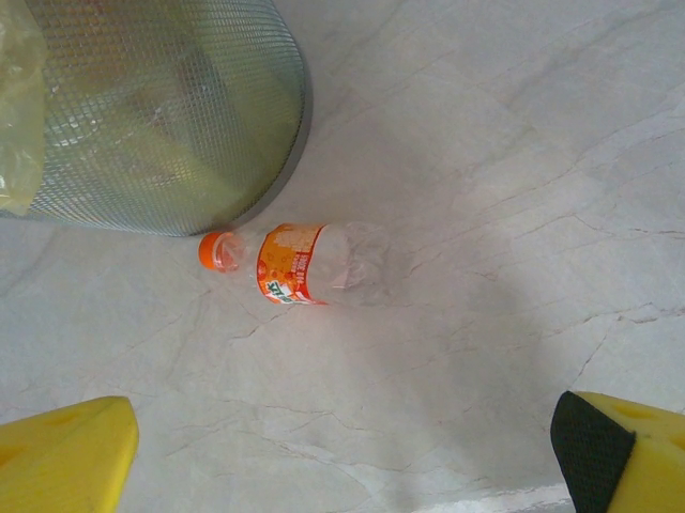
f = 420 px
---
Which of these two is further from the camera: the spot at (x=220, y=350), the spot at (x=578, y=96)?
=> The spot at (x=220, y=350)
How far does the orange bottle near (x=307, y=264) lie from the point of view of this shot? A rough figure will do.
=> 27cm
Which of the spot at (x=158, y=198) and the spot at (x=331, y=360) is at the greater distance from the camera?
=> The spot at (x=331, y=360)
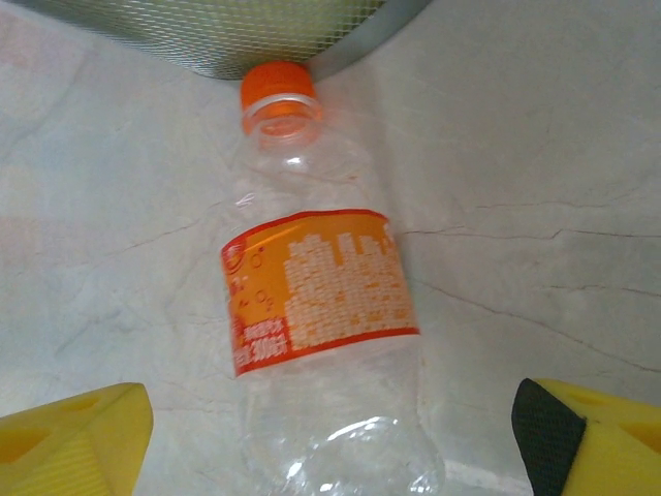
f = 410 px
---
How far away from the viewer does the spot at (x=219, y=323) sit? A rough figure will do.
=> 21cm
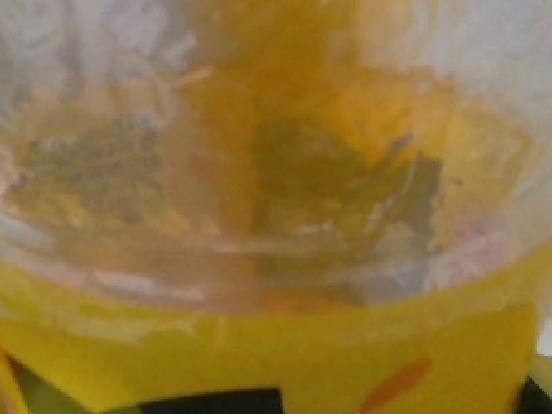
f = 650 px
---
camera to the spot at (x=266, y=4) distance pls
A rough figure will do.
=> 9cm
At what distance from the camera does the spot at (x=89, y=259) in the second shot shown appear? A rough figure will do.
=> 28cm
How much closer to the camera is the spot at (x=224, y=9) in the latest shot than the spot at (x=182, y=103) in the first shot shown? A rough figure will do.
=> 12cm
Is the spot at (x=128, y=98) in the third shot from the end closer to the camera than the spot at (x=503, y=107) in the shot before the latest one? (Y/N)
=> N
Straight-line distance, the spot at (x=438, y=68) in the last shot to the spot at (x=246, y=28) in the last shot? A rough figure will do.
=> 3cm
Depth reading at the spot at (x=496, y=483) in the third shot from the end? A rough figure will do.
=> 27cm
